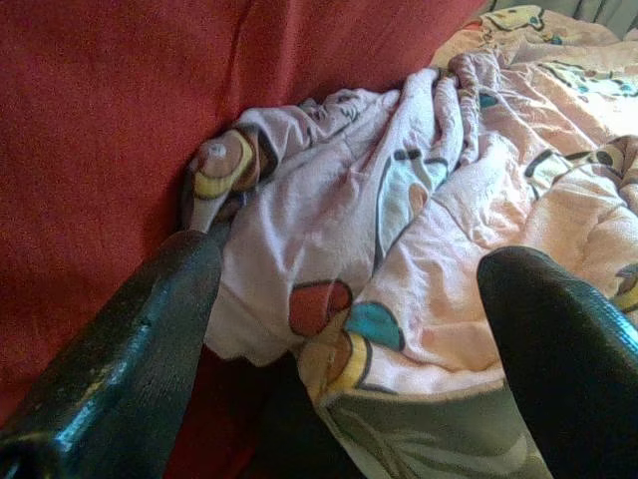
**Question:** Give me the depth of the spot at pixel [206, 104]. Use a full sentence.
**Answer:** Seen from the camera, the spot at pixel [206, 104] lies at a depth of 25.7 cm.

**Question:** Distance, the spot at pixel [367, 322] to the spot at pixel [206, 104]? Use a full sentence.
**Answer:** The real-world distance between the spot at pixel [367, 322] and the spot at pixel [206, 104] is approximately 18.8 cm.

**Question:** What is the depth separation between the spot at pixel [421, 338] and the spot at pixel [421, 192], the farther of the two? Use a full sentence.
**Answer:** How much farther the spot at pixel [421, 192] is than the spot at pixel [421, 338] from the camera: 8.0 cm.

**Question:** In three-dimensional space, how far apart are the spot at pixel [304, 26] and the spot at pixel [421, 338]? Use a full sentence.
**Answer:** The estimated distance from the spot at pixel [421, 338] to the spot at pixel [304, 26] is 24.9 cm.

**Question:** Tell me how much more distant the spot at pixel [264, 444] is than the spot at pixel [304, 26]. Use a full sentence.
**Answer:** The additional distance from the camera to the spot at pixel [264, 444], beyond the spot at pixel [304, 26], is 23.5 cm.

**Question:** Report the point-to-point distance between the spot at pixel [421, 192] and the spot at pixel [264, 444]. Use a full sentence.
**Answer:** The spot at pixel [421, 192] and the spot at pixel [264, 444] are 39.1 cm apart.

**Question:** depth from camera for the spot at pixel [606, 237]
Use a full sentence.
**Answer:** The distance from the camera to the spot at pixel [606, 237] is 30.7 cm.

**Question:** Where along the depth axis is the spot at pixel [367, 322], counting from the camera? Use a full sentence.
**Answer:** The spot at pixel [367, 322] lies at roughly 29.8 cm from the camera.

